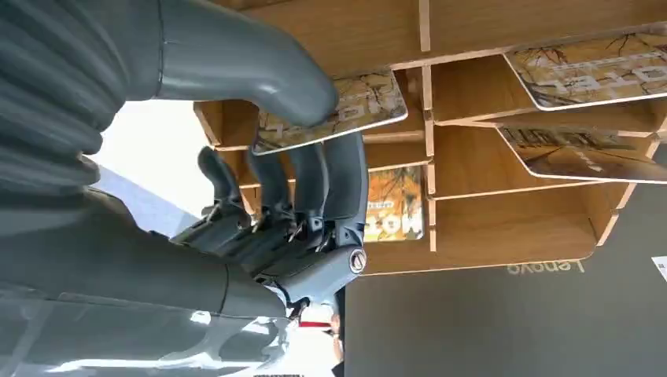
So how far is point <531, 51> from point <481, 171>, in meters? Tell me briefly.
It comes to 0.072m.
Point <609, 312> and point <481, 171>: which one is nearer to the camera? Tell me briefly.
It looks like point <481, 171> is nearer.
What's the distance to point <531, 51> from the camera position, in meters? Tell me briefly.
About 0.128m from the camera.
Where along the depth axis is point <247, 142>, counting from the camera, in meters? Tell me briefly.
0.164m or so.
What's the z-distance of point <390, 199> from the camera, in meters? Tell me briefly.
I'd say 0.196m.
What depth does the camera see point <370, 337> at, in meters? Tell me briefly.
0.290m from the camera.
Point <408, 297> is how far from the camera, in meters? Tell me briefly.
Maybe 0.306m.
